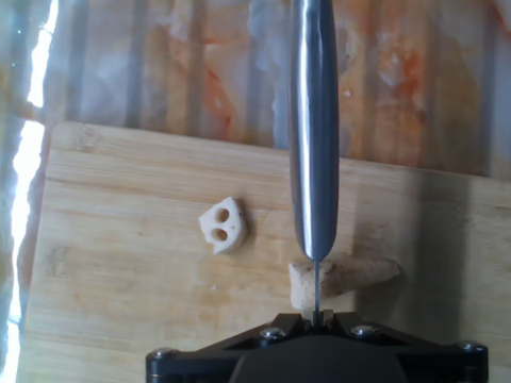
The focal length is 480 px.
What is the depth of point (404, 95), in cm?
33.1
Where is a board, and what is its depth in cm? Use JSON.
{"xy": [132, 278], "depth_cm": 30.5}
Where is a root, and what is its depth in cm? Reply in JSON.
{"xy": [343, 279], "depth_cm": 29.9}
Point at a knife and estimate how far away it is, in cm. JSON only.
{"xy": [314, 138], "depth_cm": 16.0}
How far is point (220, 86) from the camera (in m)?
0.328
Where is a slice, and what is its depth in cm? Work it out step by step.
Pixel: (223, 226)
Edges: (214, 205), (234, 248)
Apparent size = √((234 - 214)² + (248 - 205)²) = 47 px
Actual size ≈ 3.0 cm
Distance = focal length · actual size / apparent size = 480 · 3.0 / 47 = 30.6 cm
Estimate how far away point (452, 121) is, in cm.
33.1
